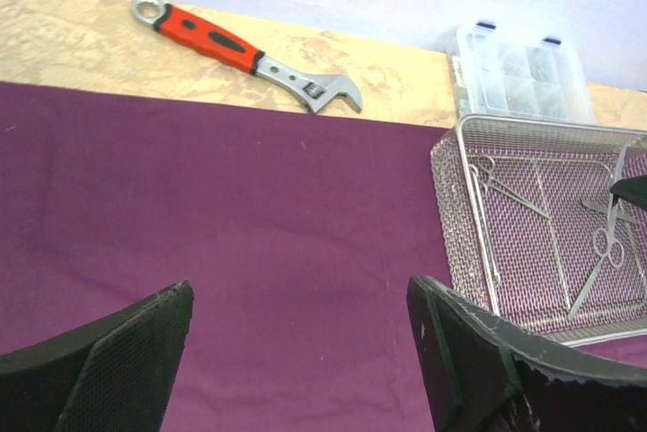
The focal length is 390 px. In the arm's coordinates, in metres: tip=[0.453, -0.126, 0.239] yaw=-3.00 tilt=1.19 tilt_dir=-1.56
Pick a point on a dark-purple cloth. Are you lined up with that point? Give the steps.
Dark-purple cloth: pixel (118, 195)
Going straight down, the gripper lands at: (240, 320)
Offset right in the image: about -0.114 m
Offset up in the image: about 0.102 m
Image right, in the arm's axes = (cos(yaw), sin(yaw)) = (cos(-3.00), sin(-3.00)) = (-0.990, -0.141)
Image up, in the arm's axes = (-sin(yaw), cos(yaw)) = (0.141, -0.990)
Move = offset right * image right + offset up * image up = -0.114 * (-0.990, -0.141) + 0.102 * (0.141, -0.990) = (0.127, -0.085) m
Goal = tip + move = (0.453, -0.126) + (0.127, -0.085) = (0.580, -0.211) m
Distance to move = sqrt(0.127^2 + (-0.085)^2) = 0.153 m
Lined up (within 0.02 m)? 0.153 >= 0.02, so no
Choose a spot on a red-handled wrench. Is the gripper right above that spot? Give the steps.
Red-handled wrench: pixel (176, 22)
Going straight down, the gripper lands at: (240, 320)
Offset right in the image: about -0.087 m
Offset up in the image: about 0.286 m
Image right, in the arm's axes = (cos(yaw), sin(yaw)) = (cos(-3.00), sin(-3.00)) = (-0.990, -0.141)
Image up, in the arm's axes = (-sin(yaw), cos(yaw)) = (0.141, -0.990)
Move = offset right * image right + offset up * image up = -0.087 * (-0.990, -0.141) + 0.286 * (0.141, -0.990) = (0.126, -0.271) m
Goal = tip + move = (0.453, -0.126) + (0.126, -0.271) = (0.579, -0.397) m
Distance to move = sqrt(0.126^2 + (-0.271)^2) = 0.299 m
Lined up (within 0.02 m)? 0.299 >= 0.02, so no
